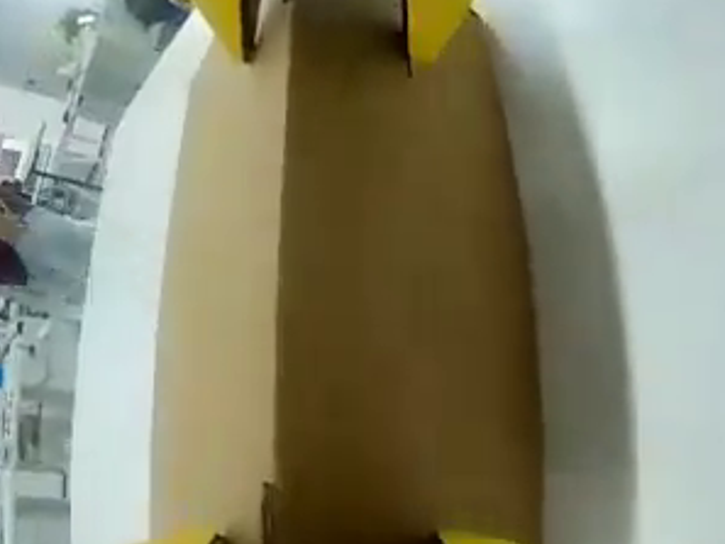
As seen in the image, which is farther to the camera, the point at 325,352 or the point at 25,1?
the point at 25,1

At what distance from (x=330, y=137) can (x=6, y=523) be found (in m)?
3.228

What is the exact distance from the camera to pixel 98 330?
2.412 ft

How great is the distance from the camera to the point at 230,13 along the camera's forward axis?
14.7 cm

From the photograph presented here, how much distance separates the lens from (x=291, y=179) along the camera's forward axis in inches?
4.85

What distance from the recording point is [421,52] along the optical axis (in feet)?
0.506

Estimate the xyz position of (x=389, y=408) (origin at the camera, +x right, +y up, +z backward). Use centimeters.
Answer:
(0.7, -3.3, -12.4)

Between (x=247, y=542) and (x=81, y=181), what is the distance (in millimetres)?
3895

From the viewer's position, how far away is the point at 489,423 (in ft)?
0.490

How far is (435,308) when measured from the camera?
0.144 meters

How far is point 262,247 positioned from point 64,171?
4096 mm

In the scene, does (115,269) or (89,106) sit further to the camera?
(89,106)

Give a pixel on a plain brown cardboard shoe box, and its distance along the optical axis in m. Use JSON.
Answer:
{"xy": [360, 281], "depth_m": 0.128}

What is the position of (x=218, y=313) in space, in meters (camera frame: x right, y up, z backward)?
(-0.042, -0.012, -0.146)

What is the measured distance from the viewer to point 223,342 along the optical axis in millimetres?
139

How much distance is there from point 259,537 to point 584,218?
0.154 metres

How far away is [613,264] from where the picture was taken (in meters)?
0.168

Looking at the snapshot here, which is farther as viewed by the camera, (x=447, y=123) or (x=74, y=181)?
(x=74, y=181)
